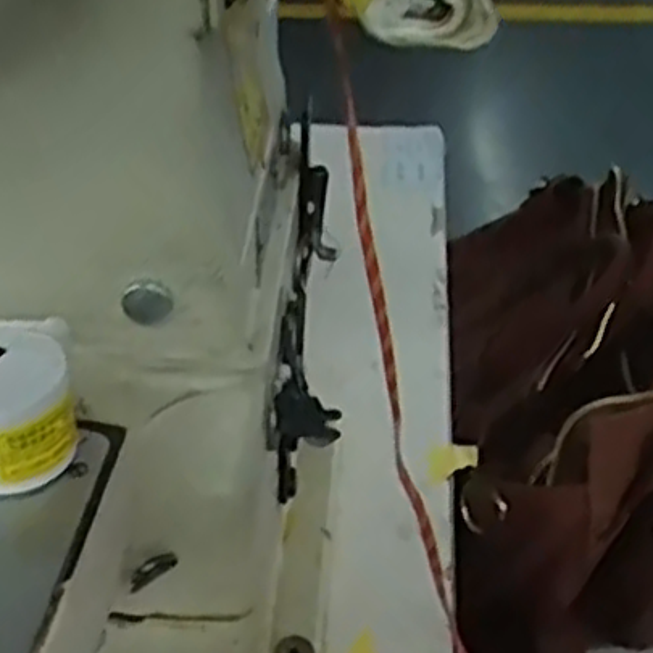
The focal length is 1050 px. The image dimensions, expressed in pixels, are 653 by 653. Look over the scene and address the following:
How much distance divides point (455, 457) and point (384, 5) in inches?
11.78

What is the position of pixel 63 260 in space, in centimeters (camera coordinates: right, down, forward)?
(-7.8, -2.0, 30.7)

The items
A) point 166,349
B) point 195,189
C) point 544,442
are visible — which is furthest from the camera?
point 544,442

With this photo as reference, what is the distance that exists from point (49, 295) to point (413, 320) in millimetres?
318

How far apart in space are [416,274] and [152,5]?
1.287ft

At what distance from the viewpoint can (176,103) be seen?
27.5 cm

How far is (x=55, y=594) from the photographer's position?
258 mm

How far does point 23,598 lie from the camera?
0.251 meters

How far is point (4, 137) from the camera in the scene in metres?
0.285

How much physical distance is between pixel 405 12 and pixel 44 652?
178 mm

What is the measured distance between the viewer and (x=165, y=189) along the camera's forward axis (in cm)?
28.9

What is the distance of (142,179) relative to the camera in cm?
28.9

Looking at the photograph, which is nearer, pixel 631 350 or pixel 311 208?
pixel 311 208

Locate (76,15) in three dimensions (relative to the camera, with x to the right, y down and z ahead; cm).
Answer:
(-6.2, -7.8, 26.1)

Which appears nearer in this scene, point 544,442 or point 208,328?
point 208,328

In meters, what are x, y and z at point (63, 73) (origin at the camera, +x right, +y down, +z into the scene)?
(-0.068, -0.066, 0.272)

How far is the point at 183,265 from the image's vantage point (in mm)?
303

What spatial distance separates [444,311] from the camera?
593mm

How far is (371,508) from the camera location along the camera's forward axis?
47.2 cm

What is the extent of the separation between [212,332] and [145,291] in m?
0.024

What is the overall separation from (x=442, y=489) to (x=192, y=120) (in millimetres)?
268

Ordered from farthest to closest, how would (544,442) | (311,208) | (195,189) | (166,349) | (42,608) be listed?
(544,442)
(311,208)
(166,349)
(195,189)
(42,608)

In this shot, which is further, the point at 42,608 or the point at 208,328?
the point at 208,328
